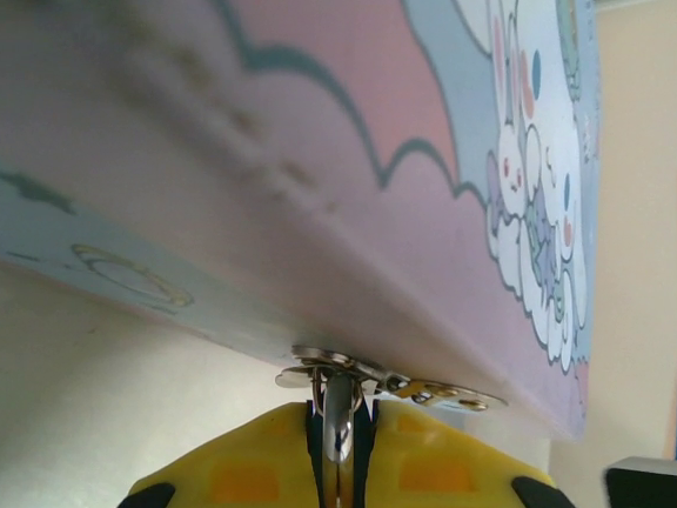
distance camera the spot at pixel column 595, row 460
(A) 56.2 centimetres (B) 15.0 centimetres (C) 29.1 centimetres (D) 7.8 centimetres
A
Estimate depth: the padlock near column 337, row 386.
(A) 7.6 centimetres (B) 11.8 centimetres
A
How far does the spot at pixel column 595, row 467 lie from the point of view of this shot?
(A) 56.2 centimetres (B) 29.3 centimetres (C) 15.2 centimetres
A
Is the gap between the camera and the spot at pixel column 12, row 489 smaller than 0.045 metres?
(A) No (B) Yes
A
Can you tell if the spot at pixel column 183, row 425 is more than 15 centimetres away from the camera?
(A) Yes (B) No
B
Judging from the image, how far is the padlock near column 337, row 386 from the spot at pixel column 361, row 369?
0.7 centimetres
